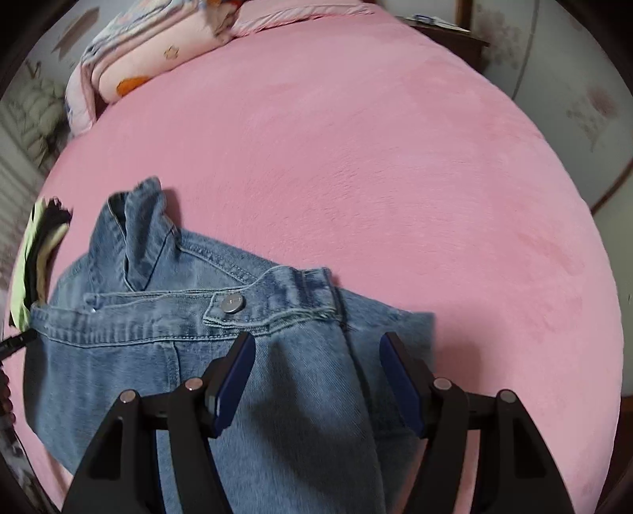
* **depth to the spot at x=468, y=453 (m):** 0.103
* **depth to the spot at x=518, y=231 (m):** 0.158
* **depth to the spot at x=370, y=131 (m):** 0.225
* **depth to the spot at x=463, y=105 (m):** 0.236
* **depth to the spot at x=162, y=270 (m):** 0.180
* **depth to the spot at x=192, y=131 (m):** 0.290
